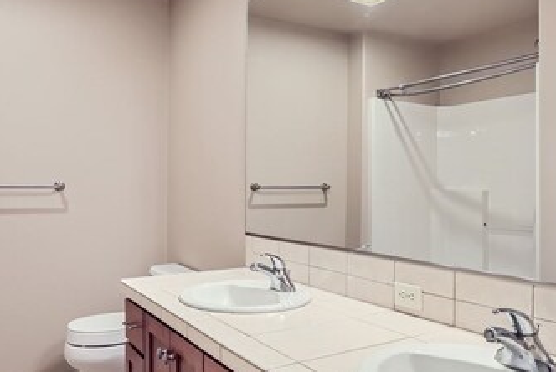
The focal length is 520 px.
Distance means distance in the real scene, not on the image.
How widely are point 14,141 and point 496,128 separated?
2.61 metres

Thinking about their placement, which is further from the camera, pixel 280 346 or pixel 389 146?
pixel 389 146

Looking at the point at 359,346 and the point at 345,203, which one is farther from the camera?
the point at 345,203

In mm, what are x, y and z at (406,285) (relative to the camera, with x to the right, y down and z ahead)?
(380, 292, 1511)

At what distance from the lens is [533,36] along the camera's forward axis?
119 cm

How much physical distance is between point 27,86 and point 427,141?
7.82 ft

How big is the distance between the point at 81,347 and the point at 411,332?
1.84 m

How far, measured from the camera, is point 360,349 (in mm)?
1195

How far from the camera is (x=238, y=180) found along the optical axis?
8.18ft

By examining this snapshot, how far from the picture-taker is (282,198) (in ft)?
7.29

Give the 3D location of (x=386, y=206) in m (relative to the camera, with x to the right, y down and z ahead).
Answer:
(0.36, 0.07, 1.68)

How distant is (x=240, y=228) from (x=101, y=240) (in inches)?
44.7

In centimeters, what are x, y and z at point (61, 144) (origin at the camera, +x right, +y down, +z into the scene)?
(-123, -24, 308)

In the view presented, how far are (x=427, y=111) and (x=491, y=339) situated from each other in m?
0.72

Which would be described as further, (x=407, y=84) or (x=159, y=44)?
(x=159, y=44)

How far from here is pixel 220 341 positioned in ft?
4.25

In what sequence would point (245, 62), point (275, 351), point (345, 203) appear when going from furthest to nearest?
point (245, 62) → point (345, 203) → point (275, 351)

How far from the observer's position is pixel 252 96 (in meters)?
2.37

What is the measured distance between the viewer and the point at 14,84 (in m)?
2.96

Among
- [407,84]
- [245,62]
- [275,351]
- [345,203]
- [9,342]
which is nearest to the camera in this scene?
[275,351]

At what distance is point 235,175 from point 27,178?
1265mm

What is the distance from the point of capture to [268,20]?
7.35 feet

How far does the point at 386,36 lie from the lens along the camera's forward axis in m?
1.67
